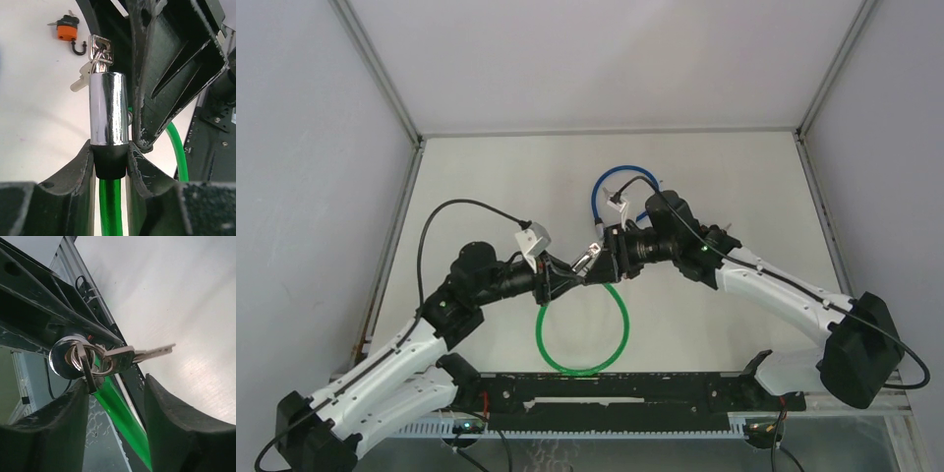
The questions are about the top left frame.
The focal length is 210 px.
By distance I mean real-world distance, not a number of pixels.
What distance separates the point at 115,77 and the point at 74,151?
10.11 inches

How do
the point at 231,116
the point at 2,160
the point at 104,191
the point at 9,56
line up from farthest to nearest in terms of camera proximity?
1. the point at 231,116
2. the point at 9,56
3. the point at 2,160
4. the point at 104,191

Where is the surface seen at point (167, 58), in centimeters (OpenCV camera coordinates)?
(3.1, -3.8, 13.5)

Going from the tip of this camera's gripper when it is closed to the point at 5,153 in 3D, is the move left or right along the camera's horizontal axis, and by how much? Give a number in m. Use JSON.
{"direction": "left", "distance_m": 0.172}

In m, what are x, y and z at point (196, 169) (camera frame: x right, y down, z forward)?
(0.148, 0.097, 0.397)

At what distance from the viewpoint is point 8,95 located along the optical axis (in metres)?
0.373

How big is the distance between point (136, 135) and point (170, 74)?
0.149ft

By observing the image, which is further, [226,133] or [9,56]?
[226,133]

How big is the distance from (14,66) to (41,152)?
0.614ft

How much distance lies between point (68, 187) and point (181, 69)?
10.7 cm

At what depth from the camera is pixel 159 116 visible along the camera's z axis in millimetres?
142

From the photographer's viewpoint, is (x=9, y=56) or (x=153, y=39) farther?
(x=9, y=56)

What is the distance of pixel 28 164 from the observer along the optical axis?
0.325 m

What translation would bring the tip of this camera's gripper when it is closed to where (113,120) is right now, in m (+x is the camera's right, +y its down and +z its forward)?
(0.002, -0.017, -0.030)

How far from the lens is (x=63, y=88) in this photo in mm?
410

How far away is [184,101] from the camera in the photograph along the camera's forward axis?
0.479 ft

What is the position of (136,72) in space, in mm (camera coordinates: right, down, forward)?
(11, -27, 128)

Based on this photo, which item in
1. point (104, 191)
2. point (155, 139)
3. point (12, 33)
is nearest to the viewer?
point (104, 191)

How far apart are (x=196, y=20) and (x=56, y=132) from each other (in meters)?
0.295

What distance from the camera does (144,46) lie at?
0.120 metres

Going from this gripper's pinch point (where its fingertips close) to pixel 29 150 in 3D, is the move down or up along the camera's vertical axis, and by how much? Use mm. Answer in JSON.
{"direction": "down", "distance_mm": 33}

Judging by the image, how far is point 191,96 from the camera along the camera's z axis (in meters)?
0.146

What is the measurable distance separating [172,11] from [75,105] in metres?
0.297

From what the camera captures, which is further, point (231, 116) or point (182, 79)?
point (231, 116)

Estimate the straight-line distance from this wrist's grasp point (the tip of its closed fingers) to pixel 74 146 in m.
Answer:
0.223

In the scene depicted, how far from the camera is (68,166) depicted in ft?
0.316

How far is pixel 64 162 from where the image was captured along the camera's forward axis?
342 millimetres
